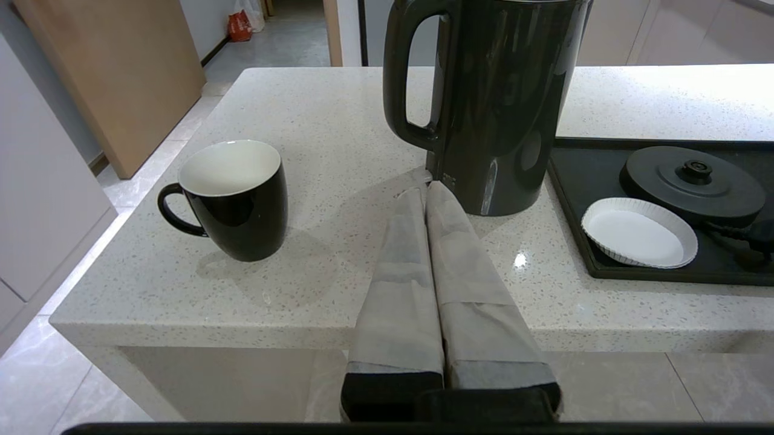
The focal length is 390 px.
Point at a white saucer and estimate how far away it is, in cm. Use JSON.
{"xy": [638, 231], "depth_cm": 41.2}
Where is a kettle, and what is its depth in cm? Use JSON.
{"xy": [509, 40], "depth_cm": 31.7}
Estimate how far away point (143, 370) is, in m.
0.421
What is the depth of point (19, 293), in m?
1.213
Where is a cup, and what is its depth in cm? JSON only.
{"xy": [230, 183], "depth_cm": 35.5}
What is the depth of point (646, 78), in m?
0.699
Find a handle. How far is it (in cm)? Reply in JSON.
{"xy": [189, 230], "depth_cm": 36.0}
